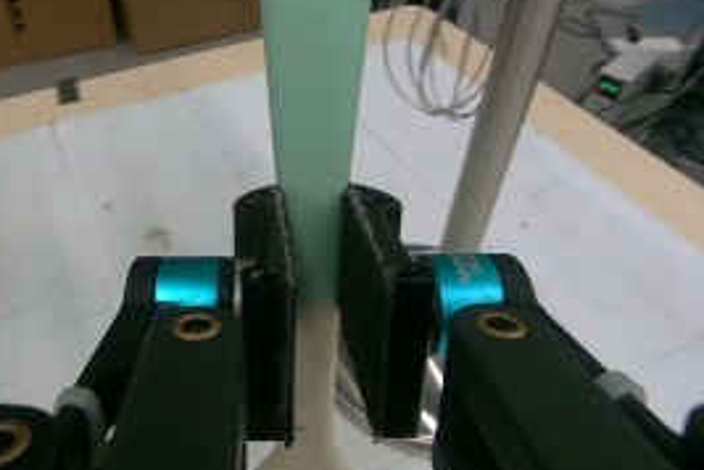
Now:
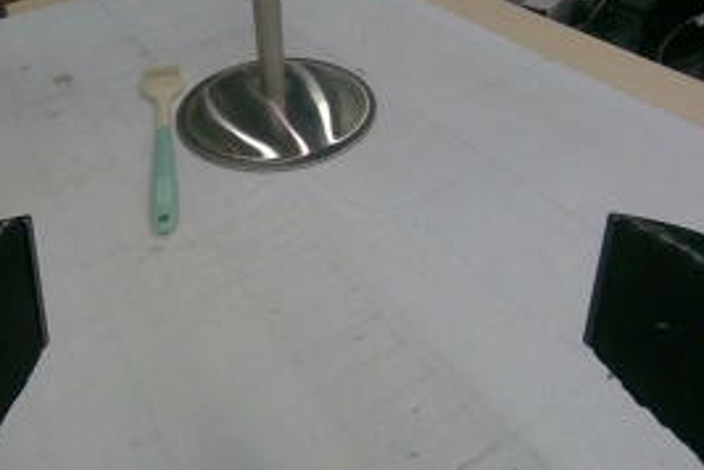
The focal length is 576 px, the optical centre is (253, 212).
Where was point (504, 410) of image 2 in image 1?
out of view
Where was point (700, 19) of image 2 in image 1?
out of view
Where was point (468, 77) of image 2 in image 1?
[669, 319]
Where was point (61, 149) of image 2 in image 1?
hidden
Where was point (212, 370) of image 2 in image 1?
out of view
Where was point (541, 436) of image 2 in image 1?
out of view
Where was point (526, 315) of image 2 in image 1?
out of view
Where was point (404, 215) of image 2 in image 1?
out of view
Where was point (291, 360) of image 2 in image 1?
out of view
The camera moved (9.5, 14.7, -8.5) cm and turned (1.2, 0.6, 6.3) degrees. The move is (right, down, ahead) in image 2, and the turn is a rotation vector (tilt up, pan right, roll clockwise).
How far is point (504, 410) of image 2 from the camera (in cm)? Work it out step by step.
Match in image 1: out of view, so can't triangulate
Estimated depth ~ 24.0 cm
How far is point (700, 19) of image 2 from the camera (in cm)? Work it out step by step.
Match in image 1: out of view, so can't triangulate
Estimated depth ~ 138.2 cm
